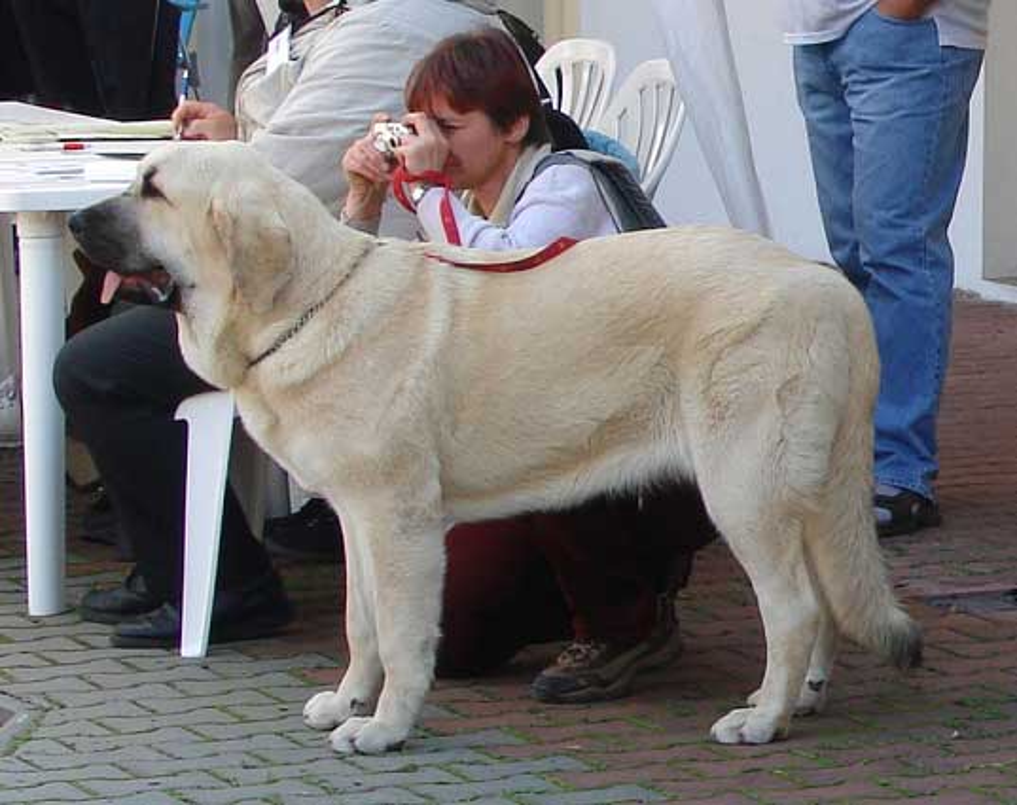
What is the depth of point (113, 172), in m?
8.335
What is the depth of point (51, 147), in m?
9.220
